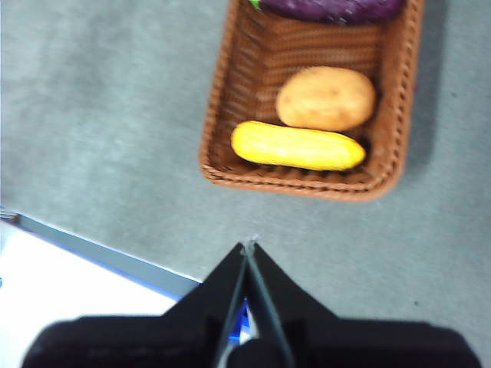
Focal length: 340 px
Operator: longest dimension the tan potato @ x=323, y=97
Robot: Approx. 9 centimeters.
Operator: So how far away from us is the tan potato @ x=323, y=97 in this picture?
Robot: Approx. 31 centimeters.
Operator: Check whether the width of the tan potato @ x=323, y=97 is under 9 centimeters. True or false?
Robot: True.
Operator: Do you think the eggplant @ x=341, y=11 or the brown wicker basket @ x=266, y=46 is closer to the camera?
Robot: The eggplant.
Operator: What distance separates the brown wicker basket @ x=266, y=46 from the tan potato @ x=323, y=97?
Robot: Approx. 13 centimeters.
